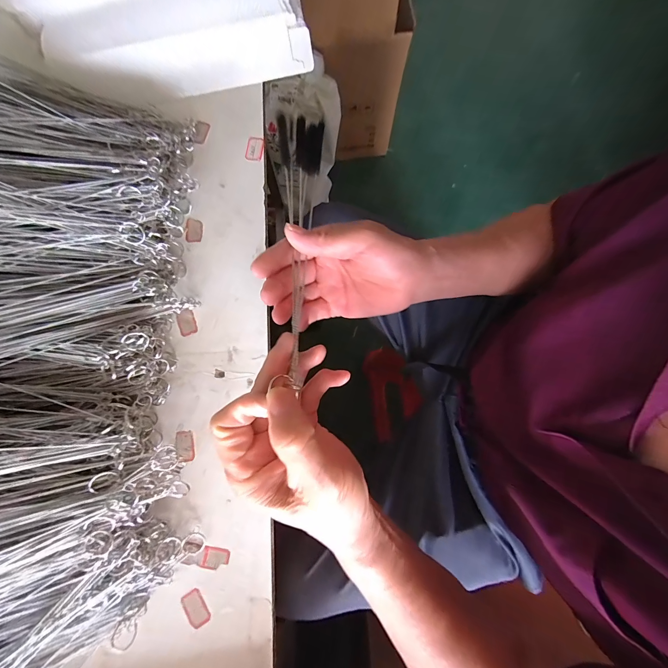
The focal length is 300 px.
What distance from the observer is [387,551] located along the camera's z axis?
0.22 metres

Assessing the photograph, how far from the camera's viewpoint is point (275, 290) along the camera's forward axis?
0.773ft

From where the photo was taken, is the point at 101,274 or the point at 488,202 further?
the point at 488,202

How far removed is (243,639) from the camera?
328mm

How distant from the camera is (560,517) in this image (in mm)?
215

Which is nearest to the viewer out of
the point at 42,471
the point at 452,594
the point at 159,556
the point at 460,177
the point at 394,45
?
the point at 452,594

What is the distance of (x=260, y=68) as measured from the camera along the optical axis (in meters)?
0.44

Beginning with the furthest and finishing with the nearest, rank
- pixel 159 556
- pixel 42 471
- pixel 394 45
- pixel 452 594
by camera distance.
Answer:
pixel 394 45
pixel 159 556
pixel 42 471
pixel 452 594

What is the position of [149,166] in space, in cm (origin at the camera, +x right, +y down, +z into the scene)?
(-22.2, -20.1, 35.6)

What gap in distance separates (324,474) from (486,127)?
1.38 metres

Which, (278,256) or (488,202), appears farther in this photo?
(488,202)

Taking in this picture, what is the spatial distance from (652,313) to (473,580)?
1.218 feet

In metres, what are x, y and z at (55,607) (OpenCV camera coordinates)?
(-0.273, 0.268, 0.290)

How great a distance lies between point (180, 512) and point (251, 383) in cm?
17.0

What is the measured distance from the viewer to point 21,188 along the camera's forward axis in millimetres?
314

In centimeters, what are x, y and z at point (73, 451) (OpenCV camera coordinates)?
(-26.2, 11.8, 29.7)

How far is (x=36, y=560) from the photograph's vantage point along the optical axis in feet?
0.90

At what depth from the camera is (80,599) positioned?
0.29 m

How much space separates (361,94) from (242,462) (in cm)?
110.8

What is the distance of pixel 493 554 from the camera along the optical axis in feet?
1.22

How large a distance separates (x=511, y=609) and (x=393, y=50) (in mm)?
1178

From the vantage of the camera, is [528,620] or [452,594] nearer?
[452,594]

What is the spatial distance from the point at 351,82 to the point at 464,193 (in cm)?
60.3
